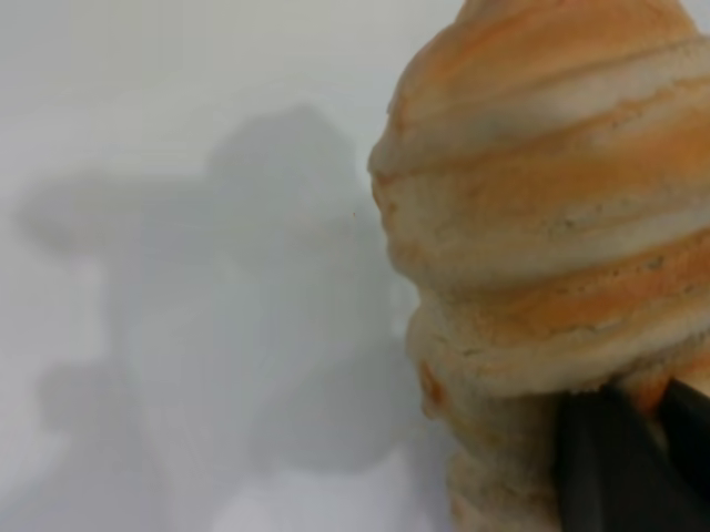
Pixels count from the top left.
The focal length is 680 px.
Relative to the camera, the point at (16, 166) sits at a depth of 265 millimetres.
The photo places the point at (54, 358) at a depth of 269 millimetres.
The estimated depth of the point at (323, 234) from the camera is 297 millimetres.
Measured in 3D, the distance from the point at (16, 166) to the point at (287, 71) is 115 millimetres.
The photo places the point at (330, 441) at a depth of 298 millimetres.
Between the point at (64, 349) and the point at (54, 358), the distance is 5 millimetres.
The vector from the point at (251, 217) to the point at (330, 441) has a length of 104 millimetres.
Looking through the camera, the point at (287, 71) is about 292 millimetres away.
